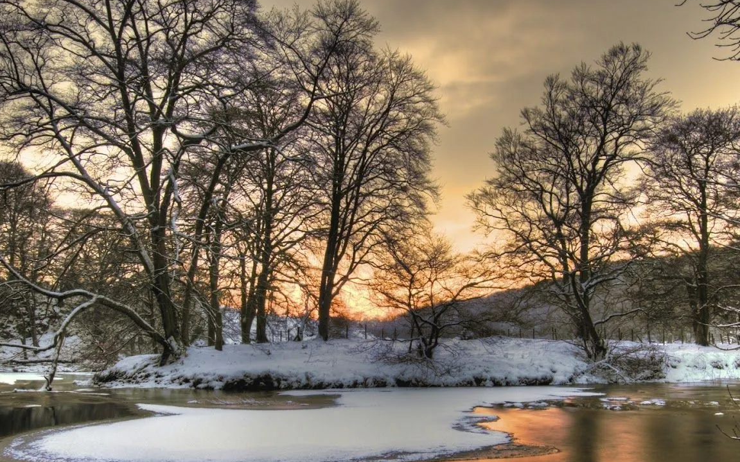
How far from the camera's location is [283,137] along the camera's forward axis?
2213 cm

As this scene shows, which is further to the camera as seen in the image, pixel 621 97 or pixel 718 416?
pixel 621 97

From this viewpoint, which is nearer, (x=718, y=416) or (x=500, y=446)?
(x=500, y=446)

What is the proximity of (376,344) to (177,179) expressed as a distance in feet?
30.5

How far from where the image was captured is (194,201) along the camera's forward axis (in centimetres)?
2270

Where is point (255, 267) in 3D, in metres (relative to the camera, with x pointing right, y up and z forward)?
(-4.85, -1.58, 25.09)

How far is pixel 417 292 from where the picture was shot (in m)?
21.4

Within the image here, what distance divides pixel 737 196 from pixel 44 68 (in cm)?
1959

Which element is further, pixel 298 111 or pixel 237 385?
pixel 298 111

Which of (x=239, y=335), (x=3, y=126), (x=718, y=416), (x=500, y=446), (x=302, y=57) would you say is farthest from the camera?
(x=239, y=335)

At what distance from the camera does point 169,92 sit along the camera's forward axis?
20580 mm

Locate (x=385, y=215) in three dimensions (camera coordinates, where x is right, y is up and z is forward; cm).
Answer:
(66, 62, 2509)

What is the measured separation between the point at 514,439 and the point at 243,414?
620cm

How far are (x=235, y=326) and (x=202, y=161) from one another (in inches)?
389

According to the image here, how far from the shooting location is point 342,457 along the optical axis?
29.5 feet

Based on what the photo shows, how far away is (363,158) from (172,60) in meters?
8.76

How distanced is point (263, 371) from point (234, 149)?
7527 mm

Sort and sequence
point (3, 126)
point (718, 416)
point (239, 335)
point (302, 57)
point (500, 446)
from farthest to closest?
point (239, 335), point (302, 57), point (3, 126), point (718, 416), point (500, 446)

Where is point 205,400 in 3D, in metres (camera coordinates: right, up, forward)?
(-4.64, -4.79, 16.47)

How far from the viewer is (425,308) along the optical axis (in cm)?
2150

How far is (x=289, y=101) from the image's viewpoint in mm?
22641

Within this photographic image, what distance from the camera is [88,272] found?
2004 cm

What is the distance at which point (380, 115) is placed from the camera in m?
25.5
